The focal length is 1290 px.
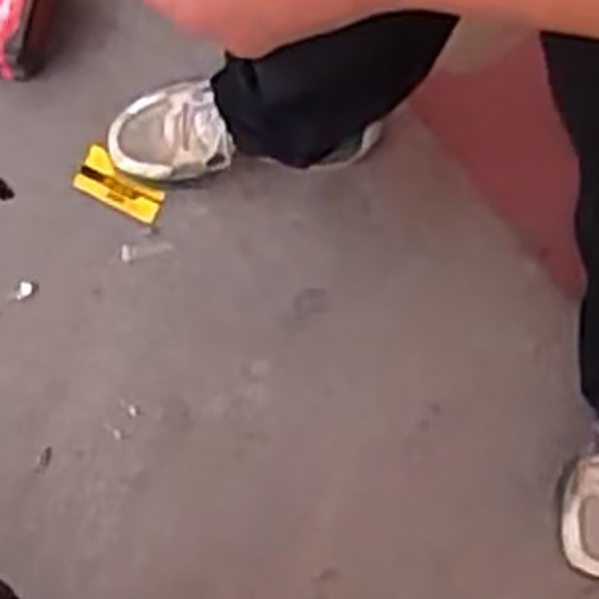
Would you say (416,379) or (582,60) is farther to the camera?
(416,379)

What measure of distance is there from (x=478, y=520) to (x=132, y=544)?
31.7 centimetres

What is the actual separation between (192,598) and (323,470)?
0.554ft

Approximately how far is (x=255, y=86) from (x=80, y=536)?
44.2 cm

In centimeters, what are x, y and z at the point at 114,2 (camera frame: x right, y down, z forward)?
(-18.0, -28.8, 124.6)

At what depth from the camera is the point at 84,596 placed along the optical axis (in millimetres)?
1172

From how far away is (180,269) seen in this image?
1.23 meters

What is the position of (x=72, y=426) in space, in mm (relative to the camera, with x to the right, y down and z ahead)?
(-213, 120, 1199)

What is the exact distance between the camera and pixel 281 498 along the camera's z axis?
1197 mm

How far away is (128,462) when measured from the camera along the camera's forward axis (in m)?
1.19

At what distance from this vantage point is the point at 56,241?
4.038 ft

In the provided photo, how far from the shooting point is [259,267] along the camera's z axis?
4.034ft

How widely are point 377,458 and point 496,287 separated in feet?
0.64

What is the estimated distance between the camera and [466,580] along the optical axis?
1.18 m

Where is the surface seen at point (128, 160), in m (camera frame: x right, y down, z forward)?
(-0.162, -0.132, 1.214)

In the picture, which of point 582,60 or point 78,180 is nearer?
point 582,60

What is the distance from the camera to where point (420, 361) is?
1217 millimetres

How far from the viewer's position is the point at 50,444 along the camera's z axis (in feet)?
3.92

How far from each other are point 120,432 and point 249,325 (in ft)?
0.52

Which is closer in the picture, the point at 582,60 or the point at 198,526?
the point at 582,60

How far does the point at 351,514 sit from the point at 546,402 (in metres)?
0.20
